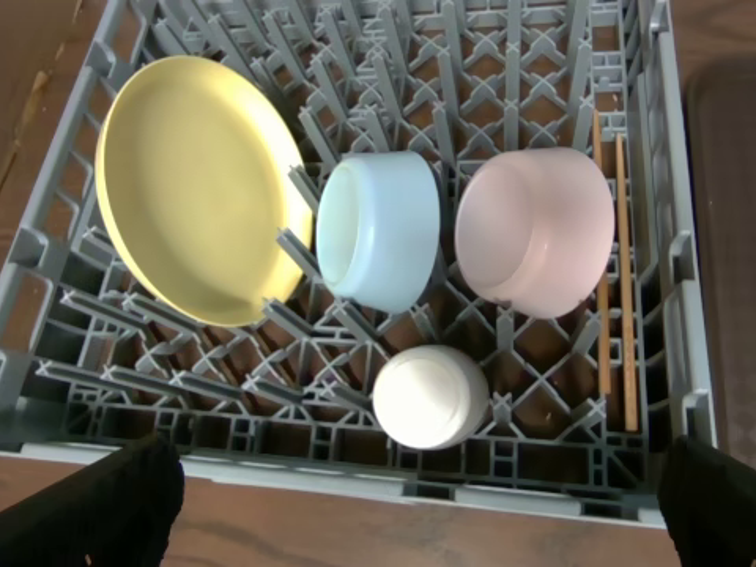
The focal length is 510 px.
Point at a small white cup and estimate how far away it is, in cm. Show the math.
Position in the image: (433, 399)
Endpoints: (429, 345), (429, 449)
Size in pixels = 449 - 345 = 104 px
Actual size: about 5.8 cm
Distance = focal length * actual size / size in pixels = 510 * 5.8 / 104 = 28.4 cm
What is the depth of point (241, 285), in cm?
38.2
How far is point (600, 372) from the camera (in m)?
0.362
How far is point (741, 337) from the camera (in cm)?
36.9
